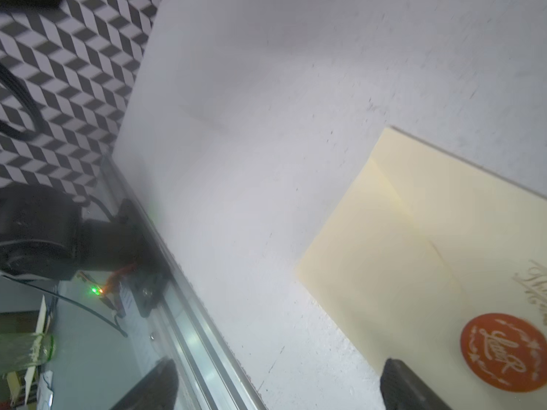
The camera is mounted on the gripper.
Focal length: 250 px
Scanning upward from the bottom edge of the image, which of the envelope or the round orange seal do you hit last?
the envelope

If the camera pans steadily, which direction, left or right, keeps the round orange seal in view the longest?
right

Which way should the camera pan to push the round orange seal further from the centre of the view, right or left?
left

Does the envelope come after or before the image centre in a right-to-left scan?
before

